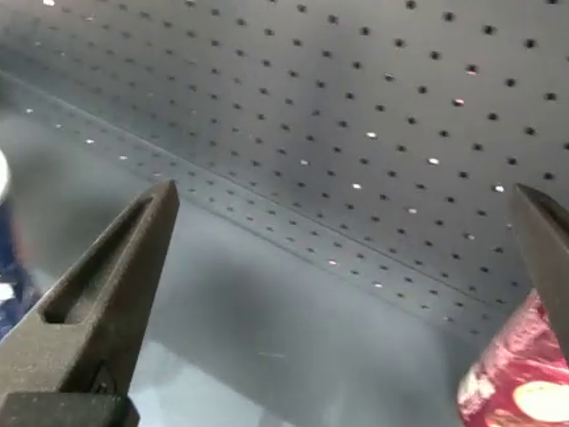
Between the surface at (x=97, y=199) and the surface at (x=7, y=351), what's the distance? Answer in millimetres.
Just about 461mm.
Pick the nearer of the surface at (x=515, y=397) and the surface at (x=116, y=49).
I'd say the surface at (x=515, y=397).
Guess how far the surface at (x=7, y=351) is from the lens. Answer in millimetres.
73mm, roughly.
does the surface at (x=97, y=199) exceed 240mm in distance from the camera
(Y/N)
Y
which one is more distant the surface at (x=195, y=422) or the surface at (x=355, y=304)
It would be the surface at (x=355, y=304).
Guess how far the surface at (x=390, y=86) is from the lens. Answer in millimetres.
Looks like 310mm.
Please estimate how far the surface at (x=390, y=86) lies from the surface at (x=355, y=304). Answer in millimetres.
The distance is about 225mm.
